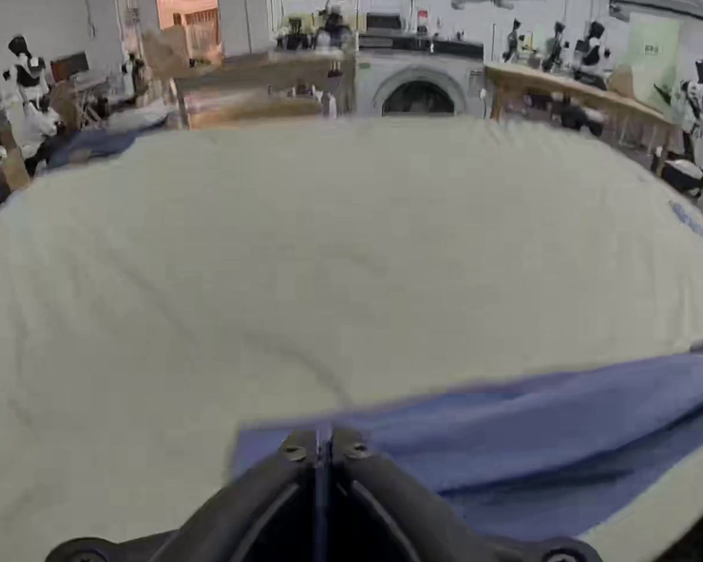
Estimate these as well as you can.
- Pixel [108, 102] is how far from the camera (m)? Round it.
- About 2.62 meters from the camera.
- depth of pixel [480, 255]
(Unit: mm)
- Around 402 millimeters.
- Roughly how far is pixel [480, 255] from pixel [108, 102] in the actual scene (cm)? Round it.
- Approximately 401 centimeters.
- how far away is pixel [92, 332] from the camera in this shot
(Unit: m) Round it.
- That's 0.27 meters.
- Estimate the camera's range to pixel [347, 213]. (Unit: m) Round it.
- About 0.47 meters from the camera.
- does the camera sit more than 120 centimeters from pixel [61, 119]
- yes
